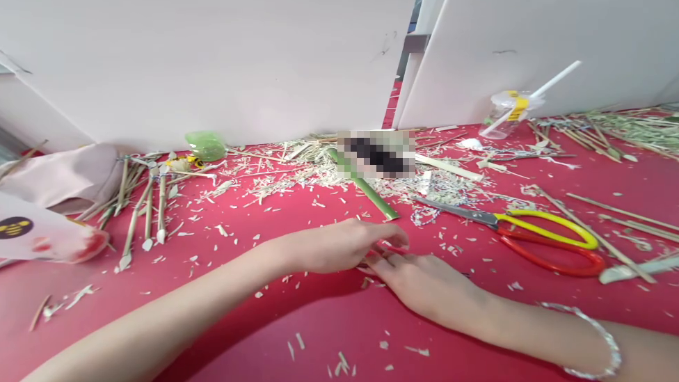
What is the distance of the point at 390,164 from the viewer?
44.5 cm

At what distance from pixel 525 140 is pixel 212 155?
750 mm

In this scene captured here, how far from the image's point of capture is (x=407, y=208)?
0.378 m

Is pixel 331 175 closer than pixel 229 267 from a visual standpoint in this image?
No

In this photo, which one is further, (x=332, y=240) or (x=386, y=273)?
(x=386, y=273)

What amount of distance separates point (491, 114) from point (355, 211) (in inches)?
19.97

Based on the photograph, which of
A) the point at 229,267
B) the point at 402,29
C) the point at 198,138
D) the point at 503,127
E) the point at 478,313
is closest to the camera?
the point at 229,267

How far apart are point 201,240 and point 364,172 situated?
1.062ft

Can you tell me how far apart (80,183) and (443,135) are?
76.7 cm

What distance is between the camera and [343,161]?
50.5 cm

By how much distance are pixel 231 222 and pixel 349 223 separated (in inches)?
8.39

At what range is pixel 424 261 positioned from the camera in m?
0.258

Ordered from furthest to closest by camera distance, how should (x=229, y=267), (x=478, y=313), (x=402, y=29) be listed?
(x=402, y=29)
(x=478, y=313)
(x=229, y=267)

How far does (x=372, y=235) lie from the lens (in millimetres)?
227

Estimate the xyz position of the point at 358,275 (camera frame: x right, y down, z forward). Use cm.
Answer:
(2.1, 13.4, 29.1)

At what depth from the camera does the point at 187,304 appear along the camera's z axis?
0.176 meters

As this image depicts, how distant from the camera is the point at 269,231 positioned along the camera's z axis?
336mm

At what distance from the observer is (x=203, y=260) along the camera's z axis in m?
0.298

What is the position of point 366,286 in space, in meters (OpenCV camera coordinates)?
(0.030, 0.146, 0.283)

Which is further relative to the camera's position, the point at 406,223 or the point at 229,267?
the point at 406,223

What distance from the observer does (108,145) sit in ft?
1.342

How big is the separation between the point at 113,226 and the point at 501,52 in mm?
818

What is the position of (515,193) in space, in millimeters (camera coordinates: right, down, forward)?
(305, 2, 412)
